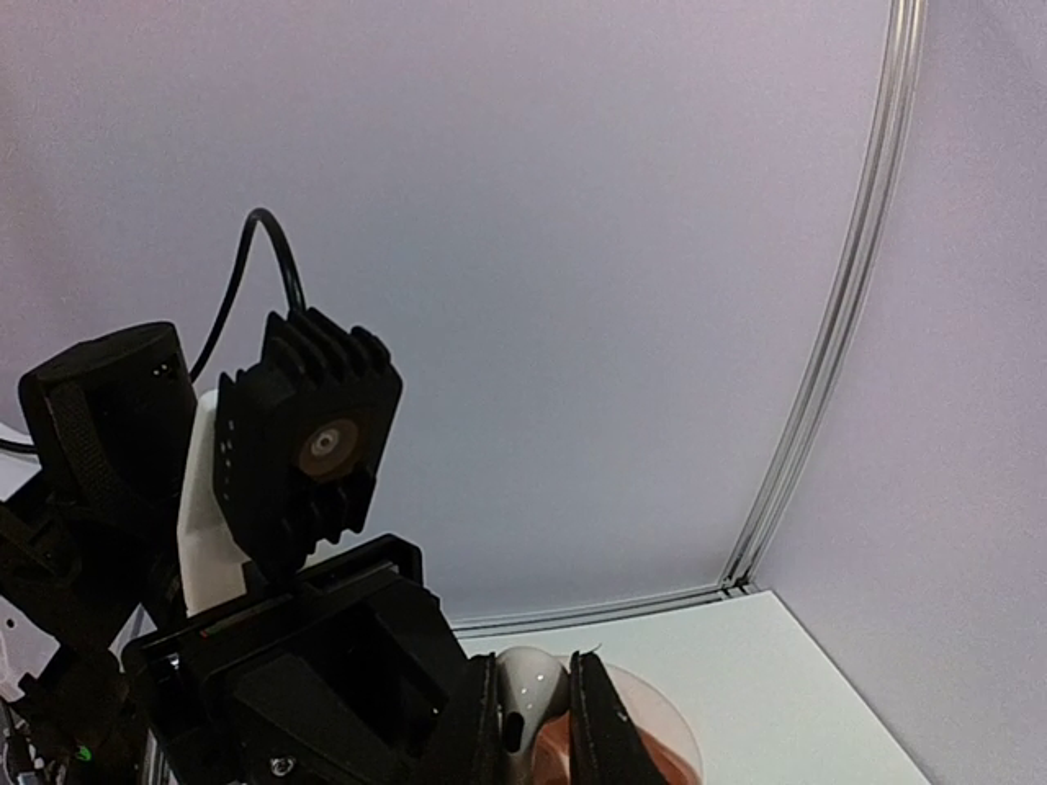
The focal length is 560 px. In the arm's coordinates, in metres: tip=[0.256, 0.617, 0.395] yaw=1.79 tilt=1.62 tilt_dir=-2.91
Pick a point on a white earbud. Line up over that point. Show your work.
White earbud: at (532, 677)
Spot straight below the gripper: (532, 678)
Error right in the picture ≈ -0.001 m
Error up in the picture ≈ -0.005 m
Picture right, in the arm's axes = (cos(yaw), sin(yaw)) = (cos(1.79), sin(1.79)) = (-0.217, 0.976)
Picture up, in the arm's axes = (-sin(yaw), cos(yaw)) = (-0.976, -0.217)
Move = error right × picture right + error up × picture up = -0.001 × (-0.217, 0.976) + (-0.005) × (-0.976, -0.217) = (0.005, 0.000) m
Goal = tip + move = (0.256, 0.617) + (0.005, 0.000) = (0.261, 0.617) m
Length of the move = √(0.005² + 0.000²) = 0.005 m
Lined up before moving (within 0.02 m)? 0.005 < 0.02, so yes
